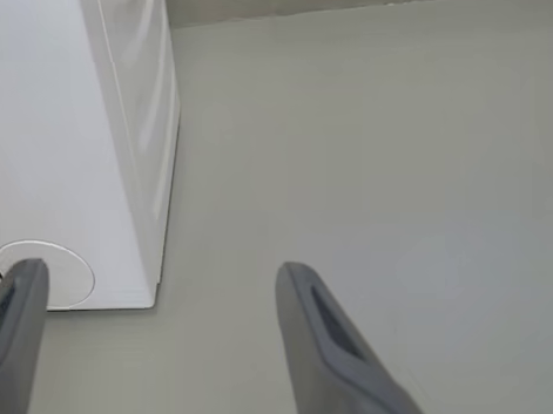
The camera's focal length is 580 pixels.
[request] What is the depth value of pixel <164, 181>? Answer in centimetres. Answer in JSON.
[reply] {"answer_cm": 67.9}
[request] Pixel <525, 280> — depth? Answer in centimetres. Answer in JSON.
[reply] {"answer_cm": 62.9}
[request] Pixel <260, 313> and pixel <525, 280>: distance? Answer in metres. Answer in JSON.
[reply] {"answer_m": 0.259}
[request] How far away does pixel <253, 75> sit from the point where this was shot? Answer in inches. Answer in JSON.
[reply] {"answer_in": 39.1}
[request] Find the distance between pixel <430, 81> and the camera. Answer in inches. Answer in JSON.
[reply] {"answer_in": 37.0}
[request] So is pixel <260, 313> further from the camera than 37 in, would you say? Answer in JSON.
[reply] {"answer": false}
